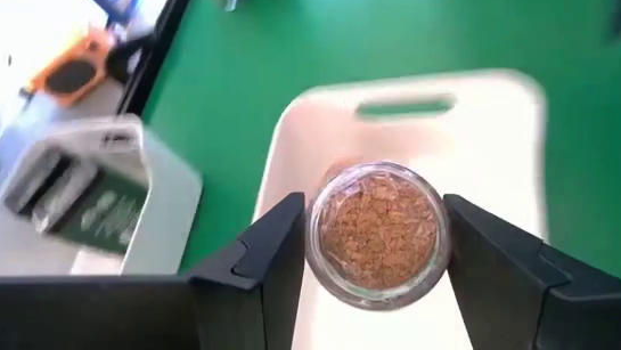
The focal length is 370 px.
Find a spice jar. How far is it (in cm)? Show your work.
Position in the image: (378, 242)
Endpoints: (377, 162), (377, 309)
Size in pixels = 309 - 162 = 147 px
Actual size: about 3.6 cm
Depth = focal length * actual size / size in pixels = 370 * 3.6 / 147 = 9.1 cm
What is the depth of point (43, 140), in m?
0.303
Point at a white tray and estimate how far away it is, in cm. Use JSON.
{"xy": [470, 146], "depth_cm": 23.7}
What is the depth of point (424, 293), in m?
0.087
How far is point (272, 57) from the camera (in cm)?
37.9
